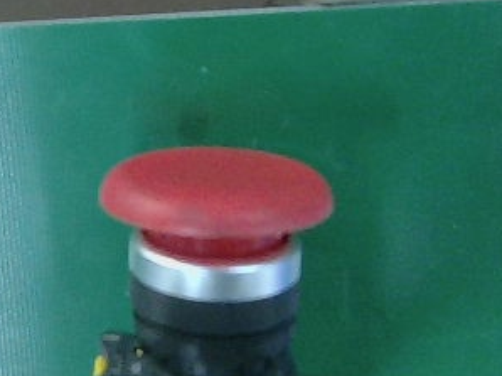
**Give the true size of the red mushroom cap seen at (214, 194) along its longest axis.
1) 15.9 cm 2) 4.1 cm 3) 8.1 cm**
2)

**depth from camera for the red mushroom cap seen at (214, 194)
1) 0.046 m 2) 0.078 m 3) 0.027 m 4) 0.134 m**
4)

